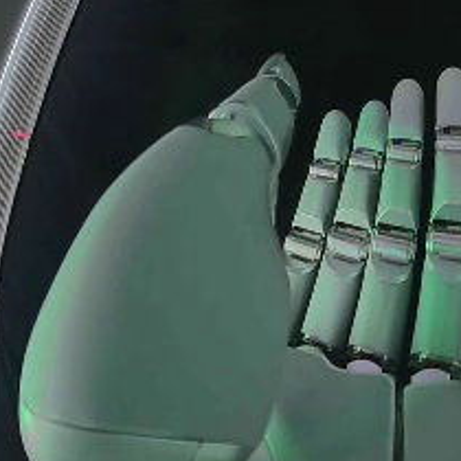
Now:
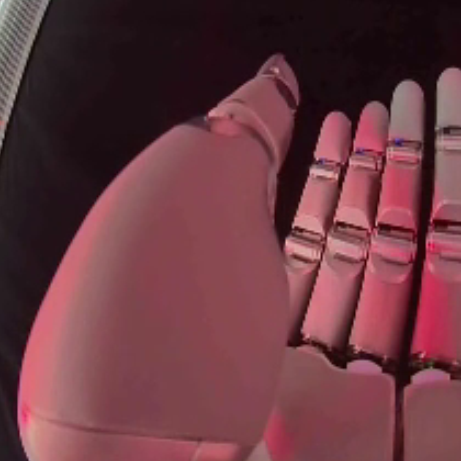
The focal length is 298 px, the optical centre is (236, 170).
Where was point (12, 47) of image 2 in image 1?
[36, 59]
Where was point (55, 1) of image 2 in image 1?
[80, 15]
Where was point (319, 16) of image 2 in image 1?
[344, 43]
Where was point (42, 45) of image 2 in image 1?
[67, 58]
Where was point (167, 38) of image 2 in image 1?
[194, 59]
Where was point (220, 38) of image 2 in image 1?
[246, 62]
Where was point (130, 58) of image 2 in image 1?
[156, 77]
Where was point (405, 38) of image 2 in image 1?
[428, 67]
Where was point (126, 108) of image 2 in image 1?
[152, 128]
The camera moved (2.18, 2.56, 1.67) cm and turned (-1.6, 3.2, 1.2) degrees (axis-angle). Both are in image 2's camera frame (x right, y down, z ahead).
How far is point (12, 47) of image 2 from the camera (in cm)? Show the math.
In image 1: (36, 59)
Lens distortion: too large to triangulate
Depth by eye ≈ 109.7 cm
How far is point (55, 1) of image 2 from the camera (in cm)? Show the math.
In image 1: (80, 15)
Lens distortion: too large to triangulate
Depth by eye ≈ 117.5 cm
